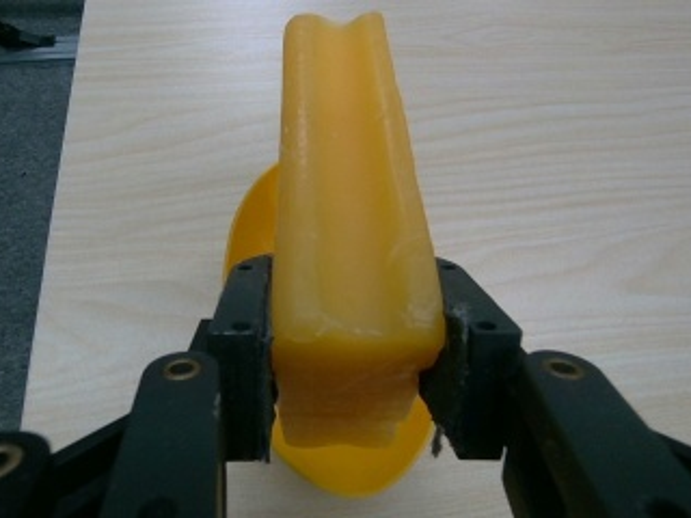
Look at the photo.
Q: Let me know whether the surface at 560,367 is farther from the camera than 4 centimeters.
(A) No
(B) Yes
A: B
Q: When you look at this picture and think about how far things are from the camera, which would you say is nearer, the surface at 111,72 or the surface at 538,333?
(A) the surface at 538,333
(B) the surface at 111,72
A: A
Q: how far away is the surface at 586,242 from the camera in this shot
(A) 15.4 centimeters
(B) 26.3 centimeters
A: B
